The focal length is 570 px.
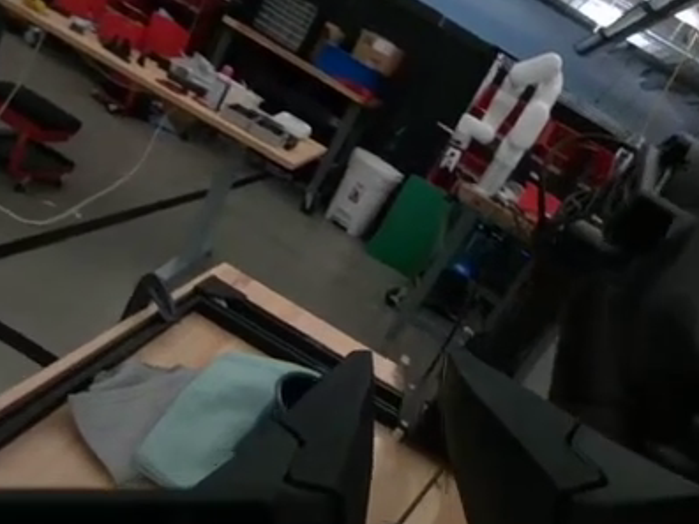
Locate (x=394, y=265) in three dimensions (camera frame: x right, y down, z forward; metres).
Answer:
(0.350, 0.030, 4.430)

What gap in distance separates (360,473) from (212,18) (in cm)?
510.4

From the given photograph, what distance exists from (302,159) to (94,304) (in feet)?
3.27

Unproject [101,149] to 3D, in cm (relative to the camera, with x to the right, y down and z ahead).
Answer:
(-155.7, -70.8, 363.7)

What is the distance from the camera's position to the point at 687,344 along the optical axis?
0.517 ft

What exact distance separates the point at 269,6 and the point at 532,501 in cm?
510.9

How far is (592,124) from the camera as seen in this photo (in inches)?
197.24

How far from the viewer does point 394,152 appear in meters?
4.83

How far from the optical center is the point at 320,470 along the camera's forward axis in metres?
0.06

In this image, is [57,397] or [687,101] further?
[687,101]

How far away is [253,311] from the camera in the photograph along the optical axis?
81.0 centimetres

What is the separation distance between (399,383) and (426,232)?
3523 millimetres

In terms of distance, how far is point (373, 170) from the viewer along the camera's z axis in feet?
15.10

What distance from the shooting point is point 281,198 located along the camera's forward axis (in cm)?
475.5

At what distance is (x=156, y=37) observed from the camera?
2584 millimetres

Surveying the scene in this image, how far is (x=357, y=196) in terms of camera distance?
4.69 metres

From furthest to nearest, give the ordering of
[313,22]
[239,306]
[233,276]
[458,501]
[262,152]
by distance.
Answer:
[313,22] → [262,152] → [233,276] → [239,306] → [458,501]

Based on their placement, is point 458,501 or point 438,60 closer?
point 458,501

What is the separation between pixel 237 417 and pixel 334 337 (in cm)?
32.4

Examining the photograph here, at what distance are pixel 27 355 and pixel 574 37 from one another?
15.842ft

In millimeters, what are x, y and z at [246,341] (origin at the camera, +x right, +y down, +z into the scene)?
(-137, 106, 759)

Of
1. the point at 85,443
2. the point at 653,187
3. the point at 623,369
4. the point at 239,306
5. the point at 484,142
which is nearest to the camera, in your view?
the point at 623,369
